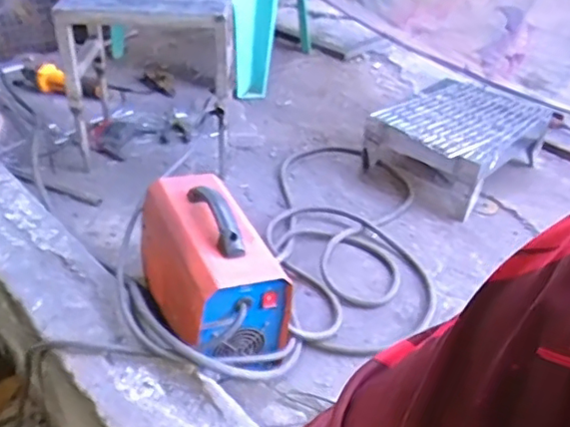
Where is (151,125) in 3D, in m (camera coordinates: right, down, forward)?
(-0.344, -0.227, 1.551)

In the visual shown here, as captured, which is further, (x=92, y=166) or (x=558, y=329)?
(x=92, y=166)

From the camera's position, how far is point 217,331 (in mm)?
863

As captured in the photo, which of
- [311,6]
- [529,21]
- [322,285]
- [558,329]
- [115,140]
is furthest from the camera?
[311,6]

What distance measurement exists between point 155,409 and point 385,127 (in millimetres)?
829

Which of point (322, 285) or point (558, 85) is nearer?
point (322, 285)

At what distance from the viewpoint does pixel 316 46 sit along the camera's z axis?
6.864 ft

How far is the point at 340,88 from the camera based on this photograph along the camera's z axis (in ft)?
5.980

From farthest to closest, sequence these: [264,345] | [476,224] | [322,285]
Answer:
[476,224] > [322,285] > [264,345]

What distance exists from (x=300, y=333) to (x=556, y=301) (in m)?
0.776

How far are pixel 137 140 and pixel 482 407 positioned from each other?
1.369m

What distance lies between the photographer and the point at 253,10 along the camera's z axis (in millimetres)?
1630

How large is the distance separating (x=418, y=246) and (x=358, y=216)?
0.140 m

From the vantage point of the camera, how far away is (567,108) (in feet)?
5.133

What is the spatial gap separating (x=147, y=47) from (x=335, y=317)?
1.332 metres

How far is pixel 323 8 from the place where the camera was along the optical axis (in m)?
2.180

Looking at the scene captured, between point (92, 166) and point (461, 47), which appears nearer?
point (92, 166)

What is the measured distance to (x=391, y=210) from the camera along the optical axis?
130.9 centimetres

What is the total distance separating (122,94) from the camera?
5.546ft

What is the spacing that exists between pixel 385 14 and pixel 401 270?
3.791 ft

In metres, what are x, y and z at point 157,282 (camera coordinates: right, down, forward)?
(-0.217, 0.118, 1.030)

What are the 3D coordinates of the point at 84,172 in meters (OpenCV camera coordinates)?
(-0.457, -0.094, 1.374)

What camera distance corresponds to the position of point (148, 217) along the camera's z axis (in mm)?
1049
